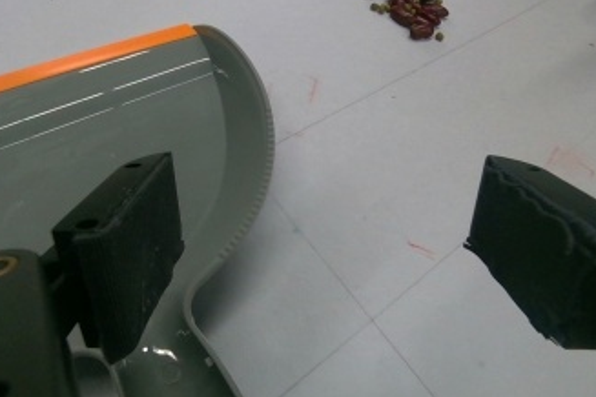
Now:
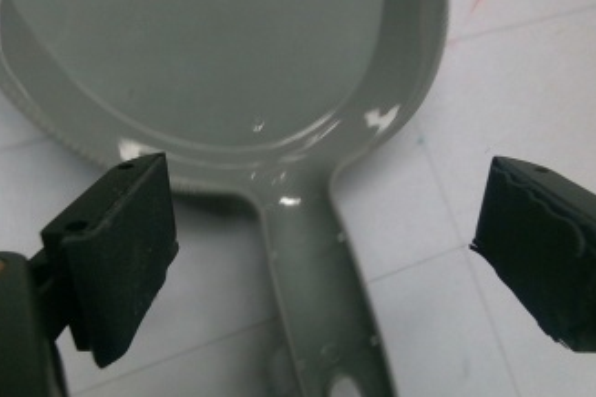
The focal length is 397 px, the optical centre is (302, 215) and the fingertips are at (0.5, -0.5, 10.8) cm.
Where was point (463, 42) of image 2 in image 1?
[311, 129]
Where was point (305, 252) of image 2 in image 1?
[184, 389]
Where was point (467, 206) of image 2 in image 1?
[363, 279]
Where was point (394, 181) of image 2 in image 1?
[280, 277]
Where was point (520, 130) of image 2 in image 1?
[388, 189]
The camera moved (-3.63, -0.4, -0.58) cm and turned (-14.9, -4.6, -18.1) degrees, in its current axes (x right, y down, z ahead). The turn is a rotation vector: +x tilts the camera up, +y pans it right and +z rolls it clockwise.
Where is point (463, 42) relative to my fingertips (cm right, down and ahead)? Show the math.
Match in image 1: (311, 129)
Lens distortion: small
Corrected for the turn = (311, 129) rotated by (14.9, 4.6, 18.1) degrees = (392, 26)
Disparity in x = 392 - 463 = -71 px
Pixels from centre = 392 - 302 = 90 px
Depth = (focal length * move right - pixels from centre * move ahead) / disparity = (397 * (-3.63) - 90 * (-0.58)) / (-71) = (-1441.11 - (-52.2)) / (-71) = -1388.91 / (-71) = 19.6 cm
Right of the camera = (x - centre x) * depth / focal length = (463 - 302) * 19.6 / 397 = 7.9 cm
Down from the camera = (y - centre y) * depth / focal length = (42 - 215) * 19.6 / 397 = -8.5 cm
Offset = (right, down, depth) - fingertips = (7.9, -8.5, 19.6) - (0.5, -0.5, 10.8) = (7.4, -8.0, 8.8) cm
If I closed now, would that point be between the fingertips? no
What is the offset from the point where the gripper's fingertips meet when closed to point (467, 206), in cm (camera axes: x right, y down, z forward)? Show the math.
Match in image 1: (363, 279)
Lens distortion: small
Corrected for the turn = (363, 279) rotated by (14.9, 4.6, 18.1) degrees = (388, 198)
Disparity in x = 388 - 467 = -79 px
Pixels from centre = 388 - 302 = 86 px
Depth = (focal length * move right - pixels from centre * move ahead) / disparity = (397 * (-3.63) - 86 * (-0.58)) / (-79) = (-1441.11 - (-49.88)) / (-79) = -1391.23 / (-79) = 17.6 cm
Right of the camera = (x - centre x) * depth / focal length = (467 - 302) * 17.6 / 397 = 7.3 cm
Down from the camera = (y - centre y) * depth / focal length = (206 - 215) * 17.6 / 397 = -0.4 cm
Offset = (right, down, depth) - fingertips = (7.3, -0.4, 17.6) - (0.5, -0.5, 10.8) = (6.8, 0.1, 6.8) cm
If I closed now, would that point be between the fingertips? no
